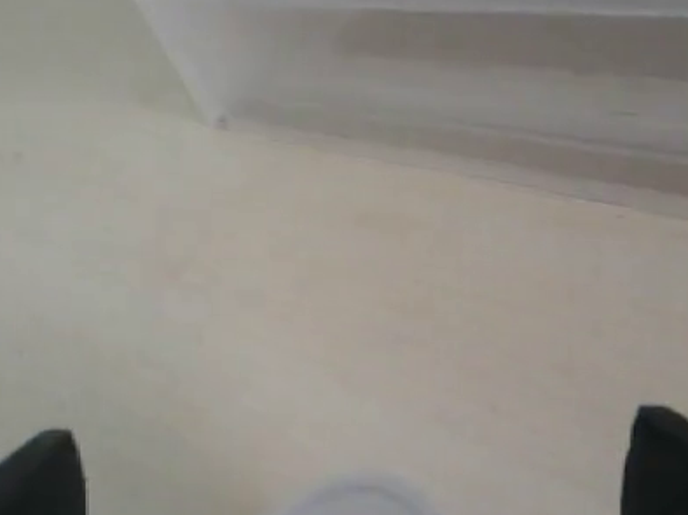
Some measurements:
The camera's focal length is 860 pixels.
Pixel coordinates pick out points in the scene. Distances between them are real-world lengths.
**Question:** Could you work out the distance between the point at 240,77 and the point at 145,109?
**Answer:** 6 centimeters

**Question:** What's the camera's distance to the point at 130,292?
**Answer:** 32 centimeters

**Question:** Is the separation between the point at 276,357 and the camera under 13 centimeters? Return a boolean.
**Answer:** false

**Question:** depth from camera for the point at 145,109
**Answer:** 42 centimeters

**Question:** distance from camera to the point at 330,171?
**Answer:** 33 centimeters

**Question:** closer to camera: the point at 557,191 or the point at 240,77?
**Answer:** the point at 557,191

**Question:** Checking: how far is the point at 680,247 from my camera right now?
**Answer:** 24 centimeters

